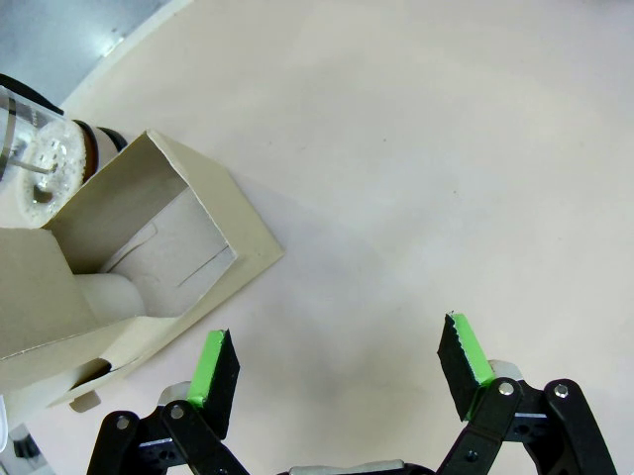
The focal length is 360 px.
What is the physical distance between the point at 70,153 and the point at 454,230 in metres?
0.26

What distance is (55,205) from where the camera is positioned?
0.646 feet

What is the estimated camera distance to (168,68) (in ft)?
0.89

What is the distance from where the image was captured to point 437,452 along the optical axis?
223mm

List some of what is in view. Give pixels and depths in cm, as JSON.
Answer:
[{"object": "carrier", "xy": [130, 267], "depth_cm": 26.5}]

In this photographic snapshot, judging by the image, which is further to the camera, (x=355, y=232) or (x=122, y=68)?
(x=122, y=68)

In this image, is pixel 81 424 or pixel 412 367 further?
pixel 81 424

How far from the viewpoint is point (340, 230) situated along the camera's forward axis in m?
0.24

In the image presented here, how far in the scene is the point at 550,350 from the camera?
0.21 metres

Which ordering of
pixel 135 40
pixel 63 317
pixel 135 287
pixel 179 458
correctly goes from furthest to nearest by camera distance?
pixel 135 40
pixel 135 287
pixel 63 317
pixel 179 458

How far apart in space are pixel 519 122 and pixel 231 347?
243 millimetres

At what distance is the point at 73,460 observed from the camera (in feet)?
0.88

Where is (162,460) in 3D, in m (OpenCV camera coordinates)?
(-0.046, 0.066, 0.087)

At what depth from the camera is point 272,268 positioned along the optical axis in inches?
9.75

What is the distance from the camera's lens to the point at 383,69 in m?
0.24

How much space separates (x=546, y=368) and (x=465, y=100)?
206 millimetres

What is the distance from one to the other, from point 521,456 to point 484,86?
11.28 inches

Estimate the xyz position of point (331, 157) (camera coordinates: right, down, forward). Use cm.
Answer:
(1.0, -5.9, 24.6)
